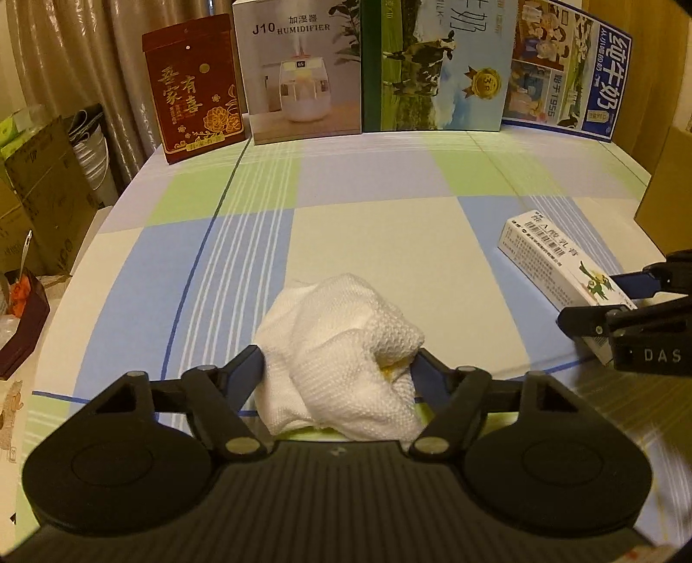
Q: Determine the physical width of the white cloth at column 325, row 337.
A: 6.5cm
Q: Between the white cloth at column 325, row 337 and the box at column 544, row 253, which is at greater depth?
A: the box
